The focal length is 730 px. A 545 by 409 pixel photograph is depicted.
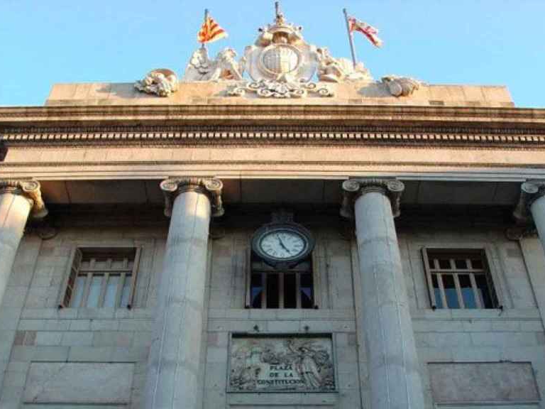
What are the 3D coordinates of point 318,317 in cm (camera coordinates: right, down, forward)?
(127, 308, 2006)

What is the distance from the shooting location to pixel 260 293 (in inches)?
827

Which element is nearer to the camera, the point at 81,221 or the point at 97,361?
the point at 97,361

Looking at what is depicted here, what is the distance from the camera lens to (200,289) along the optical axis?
18744mm

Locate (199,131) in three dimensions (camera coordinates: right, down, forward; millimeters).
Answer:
(-2197, -2220, 22190)

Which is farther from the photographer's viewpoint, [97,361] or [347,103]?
[347,103]

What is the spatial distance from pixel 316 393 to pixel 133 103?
10733 millimetres

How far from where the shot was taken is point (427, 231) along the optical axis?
22345 mm

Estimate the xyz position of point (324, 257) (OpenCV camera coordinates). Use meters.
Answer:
(1.54, 1.56, 21.63)

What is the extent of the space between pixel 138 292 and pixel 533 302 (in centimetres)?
1120

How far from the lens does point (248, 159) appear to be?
21738 millimetres

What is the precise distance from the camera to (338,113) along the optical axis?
21964 millimetres

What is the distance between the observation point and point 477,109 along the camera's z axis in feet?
72.4

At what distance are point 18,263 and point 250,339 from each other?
7.26 metres

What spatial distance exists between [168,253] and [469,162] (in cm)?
923

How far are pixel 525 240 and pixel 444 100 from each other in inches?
202

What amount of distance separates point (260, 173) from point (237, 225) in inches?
78.7

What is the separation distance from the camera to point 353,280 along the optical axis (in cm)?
2094

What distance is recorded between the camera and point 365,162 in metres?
21.6

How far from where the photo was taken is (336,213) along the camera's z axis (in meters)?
22.5
